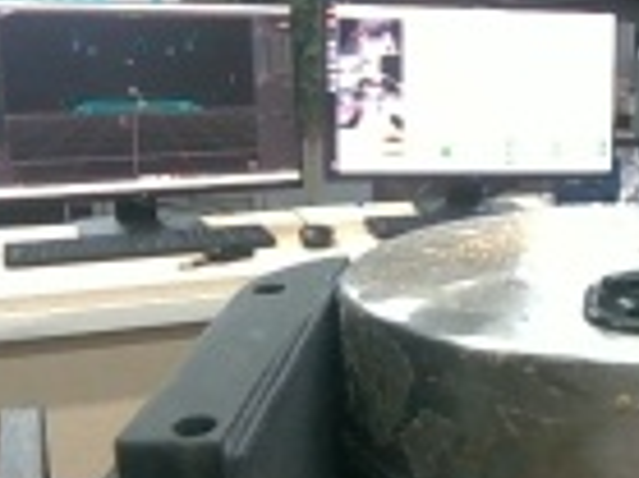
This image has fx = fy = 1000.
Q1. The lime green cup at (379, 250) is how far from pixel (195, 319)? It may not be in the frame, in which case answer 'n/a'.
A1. n/a

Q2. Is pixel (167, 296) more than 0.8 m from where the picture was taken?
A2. yes

